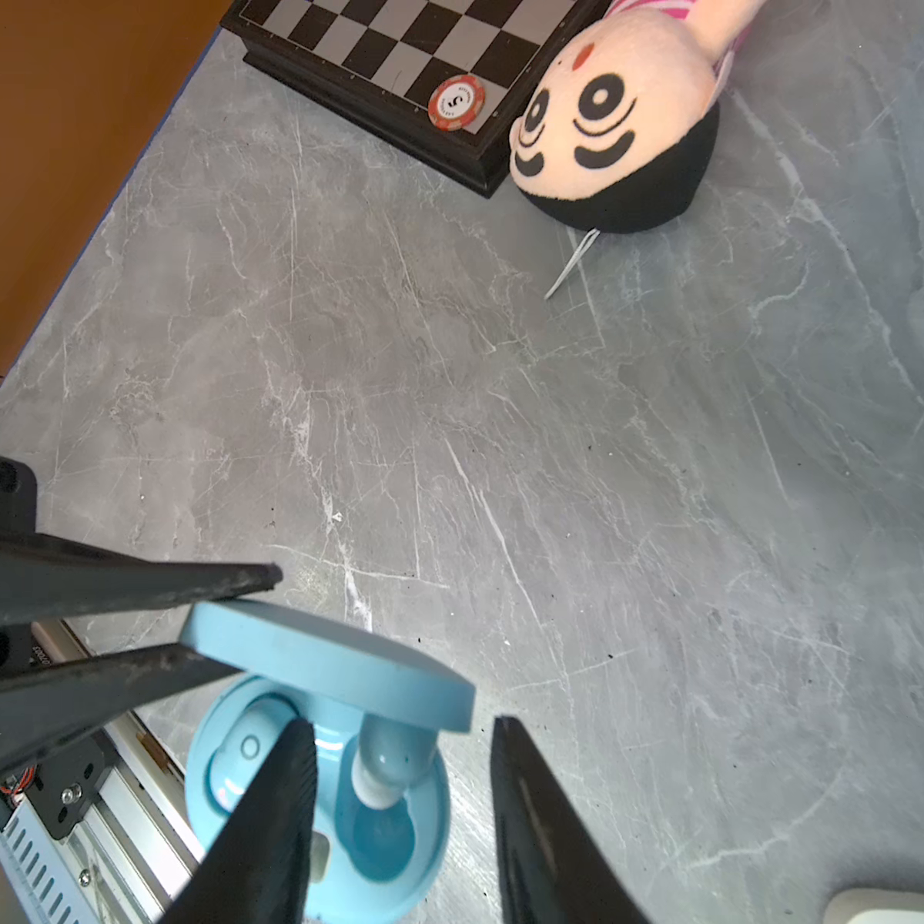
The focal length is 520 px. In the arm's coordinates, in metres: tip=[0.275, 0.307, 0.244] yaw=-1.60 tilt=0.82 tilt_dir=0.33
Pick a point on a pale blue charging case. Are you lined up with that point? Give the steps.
Pale blue charging case: at (329, 671)
Spot straight below the gripper: (424, 723)
Gap right in the picture ≈ -0.006 m
Gap up in the picture ≈ 0.012 m
Picture right, in the arm's axes = (cos(yaw), sin(yaw)) = (cos(-1.60), sin(-1.60)) = (-0.029, -1.000)
Picture up, in the arm's axes = (-sin(yaw), cos(yaw)) = (1.000, -0.029)
Move = gap right · picture right + gap up · picture up = -0.006 · (-0.029, -1.000) + 0.012 · (1.000, -0.029) = (0.012, 0.006) m
Goal = tip + move = (0.275, 0.307) + (0.012, 0.006) = (0.287, 0.313) m
Distance to move = √(0.012² + 0.006²) = 0.013 m
Lined up (within 0.02 m)? 0.013 < 0.02, so yes
